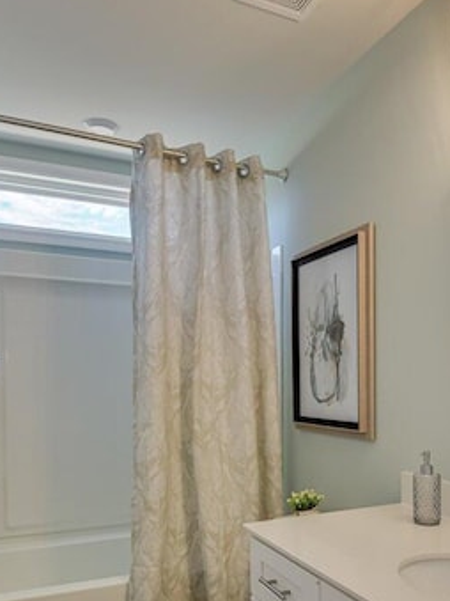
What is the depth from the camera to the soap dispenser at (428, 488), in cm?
154.8
